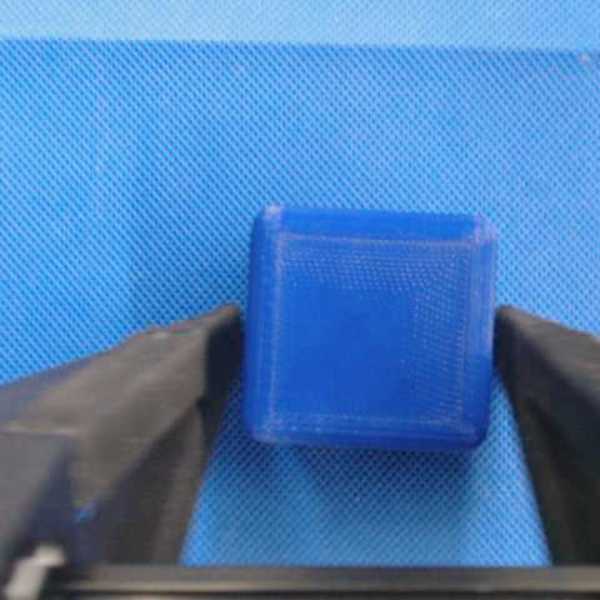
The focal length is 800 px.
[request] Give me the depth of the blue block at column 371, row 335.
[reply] 0.137 m
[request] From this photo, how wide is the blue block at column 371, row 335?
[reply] 0.043 m
